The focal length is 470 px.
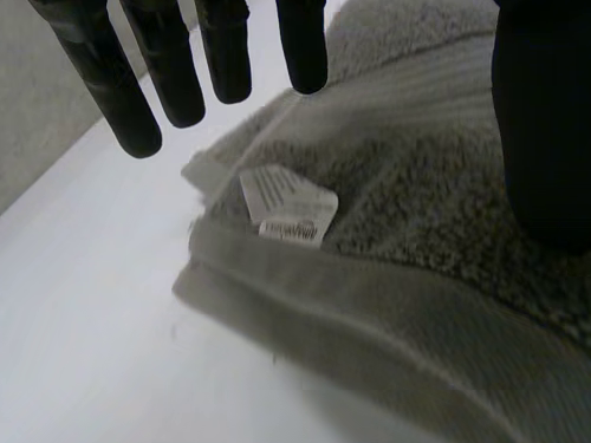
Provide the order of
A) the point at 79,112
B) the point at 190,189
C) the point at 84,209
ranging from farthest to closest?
1. the point at 79,112
2. the point at 84,209
3. the point at 190,189

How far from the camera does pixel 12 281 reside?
38.9cm

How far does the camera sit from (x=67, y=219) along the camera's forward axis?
411 mm

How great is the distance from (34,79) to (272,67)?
1.321ft

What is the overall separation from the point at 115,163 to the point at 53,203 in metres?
0.095

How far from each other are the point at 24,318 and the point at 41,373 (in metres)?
0.082

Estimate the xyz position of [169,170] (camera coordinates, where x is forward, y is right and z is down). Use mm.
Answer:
(343, -92, -37)

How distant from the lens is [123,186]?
0.381 meters

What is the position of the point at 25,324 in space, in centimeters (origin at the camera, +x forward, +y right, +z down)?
(31.2, -18.1, 6.9)

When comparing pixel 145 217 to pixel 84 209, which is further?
pixel 84 209

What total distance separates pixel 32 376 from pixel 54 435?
6.0 cm

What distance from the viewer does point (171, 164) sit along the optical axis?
349 millimetres

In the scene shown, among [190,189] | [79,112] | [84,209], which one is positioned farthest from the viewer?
[79,112]

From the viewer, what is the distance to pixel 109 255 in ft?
1.004

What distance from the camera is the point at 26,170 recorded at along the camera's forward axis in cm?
62.0

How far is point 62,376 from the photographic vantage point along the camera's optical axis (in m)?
0.244

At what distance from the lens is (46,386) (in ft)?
0.804

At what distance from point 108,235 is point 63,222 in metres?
0.110

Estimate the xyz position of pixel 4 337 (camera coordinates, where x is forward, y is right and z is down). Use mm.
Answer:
(318, -199, 79)

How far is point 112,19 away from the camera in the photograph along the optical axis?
62.9 centimetres

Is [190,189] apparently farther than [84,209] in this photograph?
No

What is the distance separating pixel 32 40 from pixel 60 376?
508 millimetres
